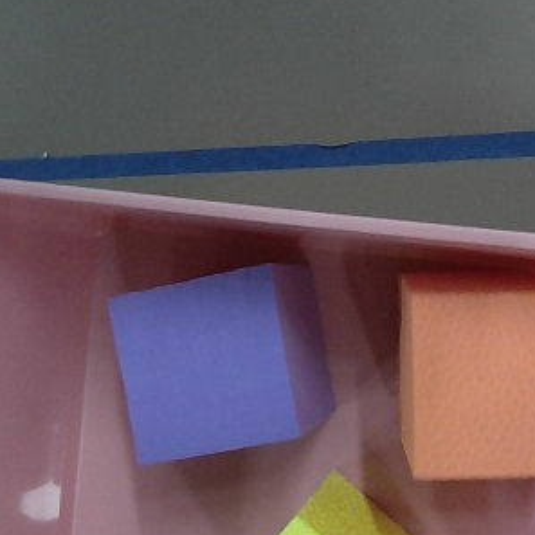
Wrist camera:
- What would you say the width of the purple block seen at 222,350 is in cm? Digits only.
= 7.9
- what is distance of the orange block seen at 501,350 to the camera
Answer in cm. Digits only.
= 25.4
